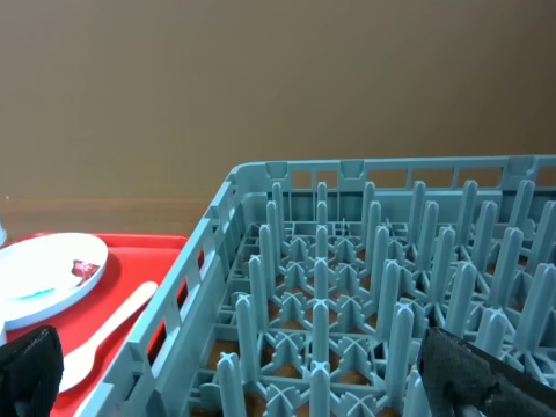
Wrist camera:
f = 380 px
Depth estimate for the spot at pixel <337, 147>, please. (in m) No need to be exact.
0.60

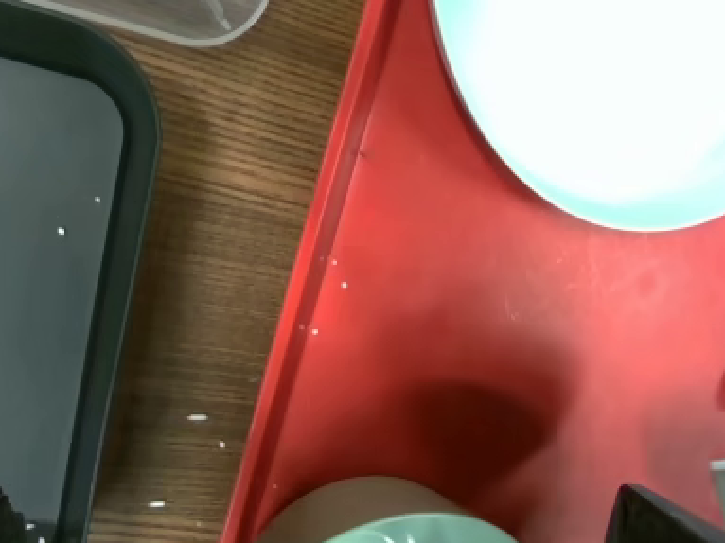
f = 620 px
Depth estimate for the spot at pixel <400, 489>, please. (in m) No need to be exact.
0.23

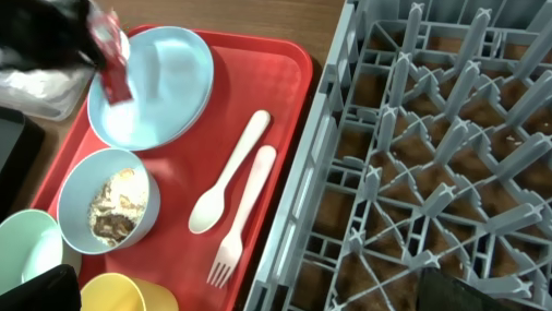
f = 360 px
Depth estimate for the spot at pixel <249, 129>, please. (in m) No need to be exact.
0.41

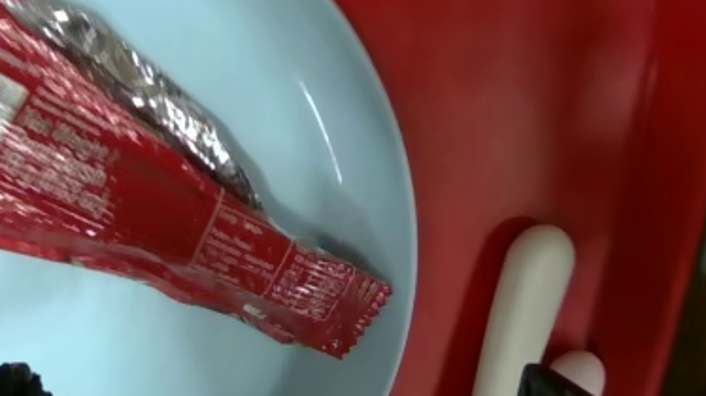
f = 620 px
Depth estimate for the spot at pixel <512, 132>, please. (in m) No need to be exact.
0.17

